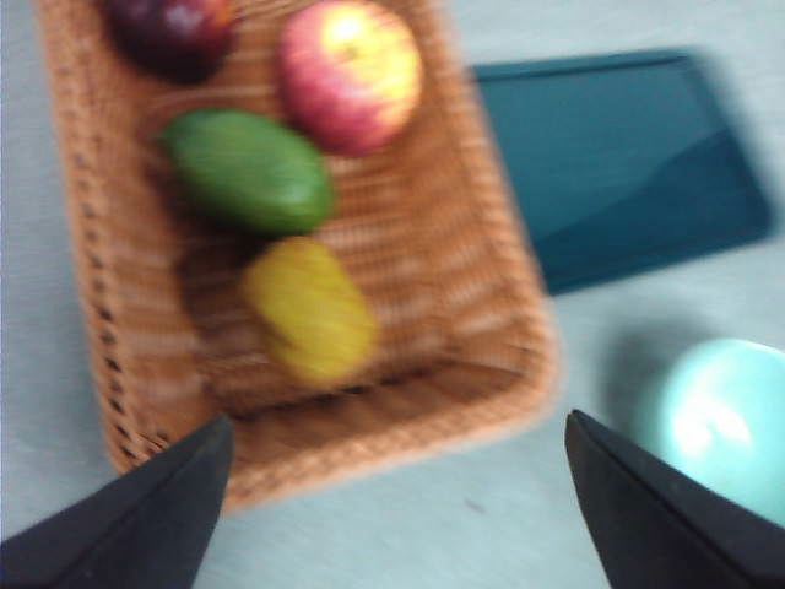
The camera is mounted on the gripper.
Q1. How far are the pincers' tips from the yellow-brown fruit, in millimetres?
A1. 132 mm

